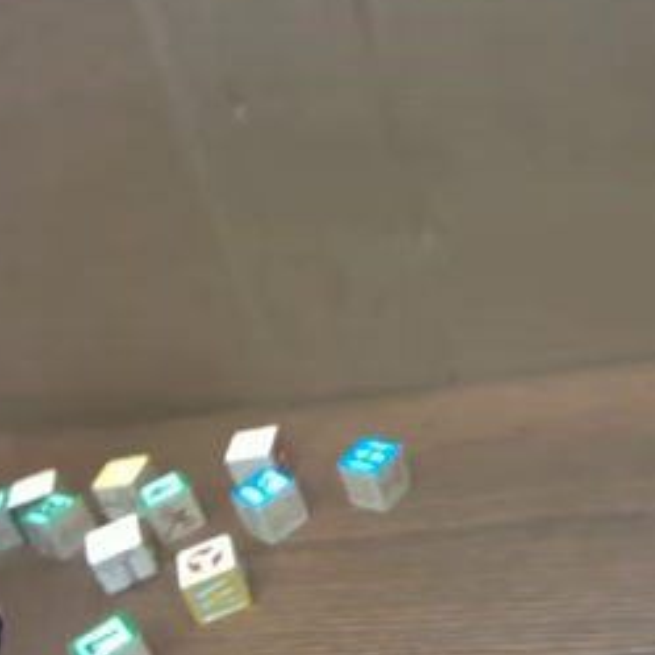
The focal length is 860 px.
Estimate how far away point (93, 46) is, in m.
0.55
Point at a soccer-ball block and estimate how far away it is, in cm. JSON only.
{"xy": [109, 651], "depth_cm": 41.9}
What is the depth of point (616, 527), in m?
0.46
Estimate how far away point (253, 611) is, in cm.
46.6
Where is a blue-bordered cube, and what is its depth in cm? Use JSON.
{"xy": [266, 495], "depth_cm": 50.6}
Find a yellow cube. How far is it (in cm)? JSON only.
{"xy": [209, 569], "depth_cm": 45.9}
